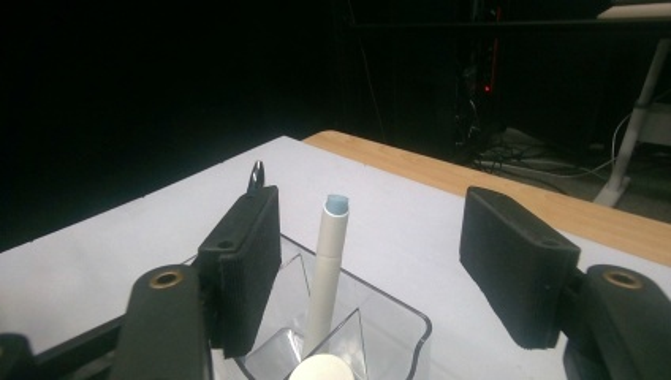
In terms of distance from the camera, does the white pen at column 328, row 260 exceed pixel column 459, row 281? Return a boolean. False
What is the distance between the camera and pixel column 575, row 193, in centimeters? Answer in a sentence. The range from the camera to pixel column 575, row 193 is 153.2 centimeters.
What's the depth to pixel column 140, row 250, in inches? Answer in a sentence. Pixel column 140, row 250 has a depth from the camera of 14.8 inches.
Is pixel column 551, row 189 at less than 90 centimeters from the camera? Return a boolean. False
